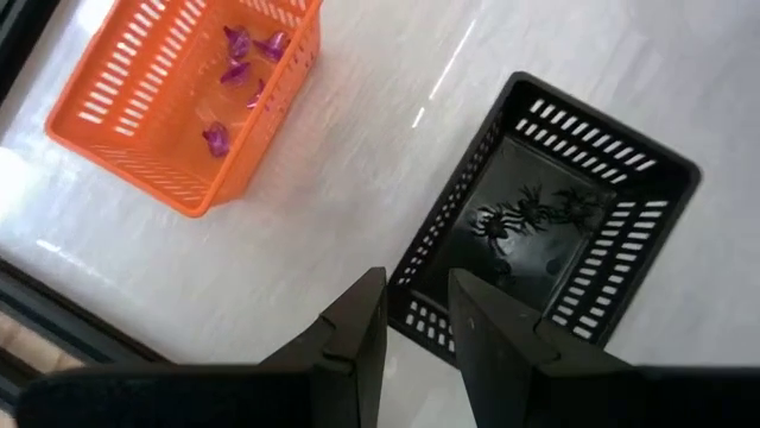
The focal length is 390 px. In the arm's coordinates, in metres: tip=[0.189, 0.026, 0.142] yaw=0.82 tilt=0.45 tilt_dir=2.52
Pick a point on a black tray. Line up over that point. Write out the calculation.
Black tray: at (546, 226)
Going straight down, the gripper lands at: (414, 270)
Offset right in the picture: about 0.087 m
Offset up in the picture: about 0.028 m
Picture right, in the arm's axes = (cos(yaw), sin(yaw)) = (cos(0.82), sin(0.82)) = (0.682, 0.731)
Picture up, in the arm's axes = (-sin(yaw), cos(yaw)) = (-0.731, 0.682)
Move = offset right * picture right + offset up * picture up = 0.087 * (0.682, 0.731) + 0.028 * (-0.731, 0.682) = (0.039, 0.083) m
New position = tip + move = (0.189, 0.026) + (0.039, 0.083) = (0.228, 0.109) m
Length of the move = sqrt(0.039^2 + 0.083^2) = 0.092 m
Lined up to begin with (within 0.02 m)? 0.092 >= 0.02, so no
